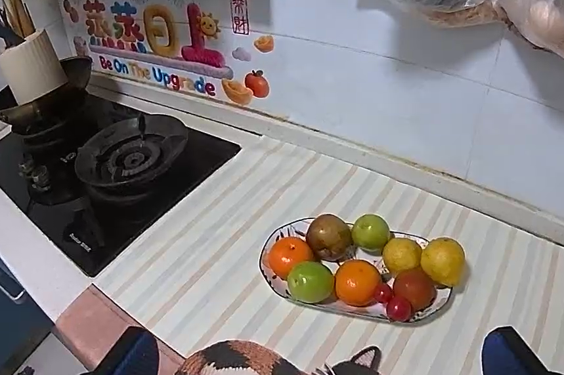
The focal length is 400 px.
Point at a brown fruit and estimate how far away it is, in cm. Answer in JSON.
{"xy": [412, 283], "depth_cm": 50.6}
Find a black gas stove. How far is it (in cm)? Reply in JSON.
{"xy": [142, 162], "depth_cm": 75.3}
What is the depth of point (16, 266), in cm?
58.1
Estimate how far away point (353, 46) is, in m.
0.622
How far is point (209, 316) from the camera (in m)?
0.533
